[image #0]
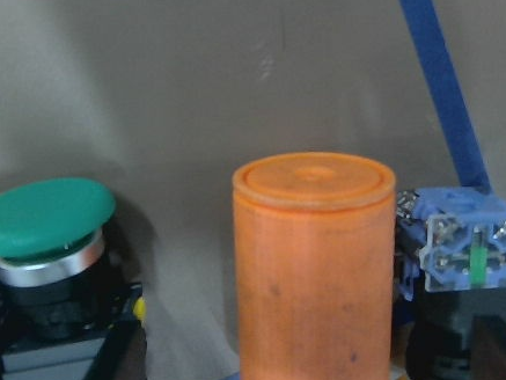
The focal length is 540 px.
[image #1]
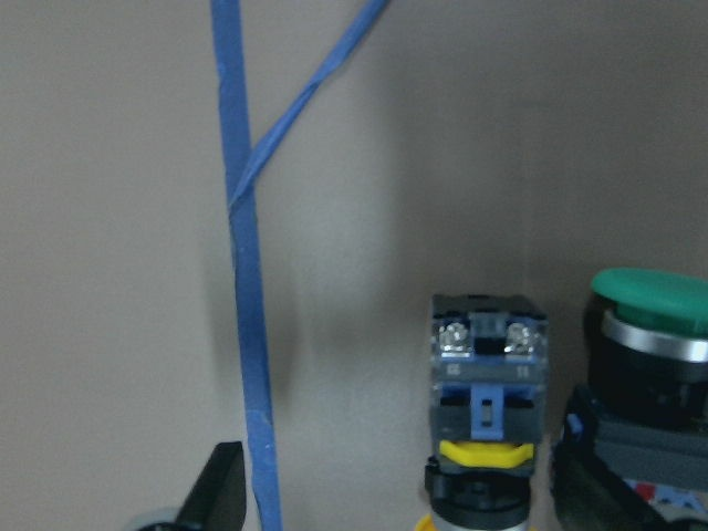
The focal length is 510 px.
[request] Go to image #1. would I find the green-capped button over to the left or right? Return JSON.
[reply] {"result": "right"}
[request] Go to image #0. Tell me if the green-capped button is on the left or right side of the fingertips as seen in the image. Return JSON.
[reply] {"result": "left"}
